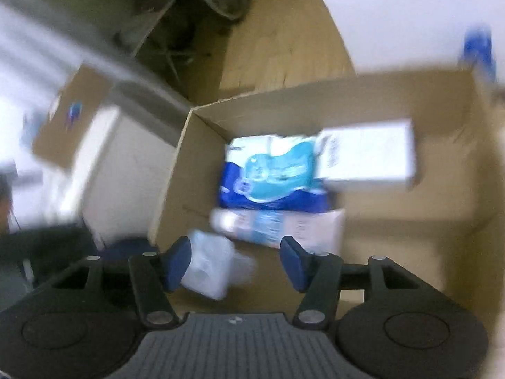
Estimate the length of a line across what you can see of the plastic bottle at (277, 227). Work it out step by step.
True size ≈ 4.0 cm
Edges: (277, 211), (277, 248)
Size in pixels = 248 − 211 = 37 px
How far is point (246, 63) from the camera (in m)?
1.278
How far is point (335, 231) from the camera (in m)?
0.245
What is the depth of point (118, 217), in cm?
60.2
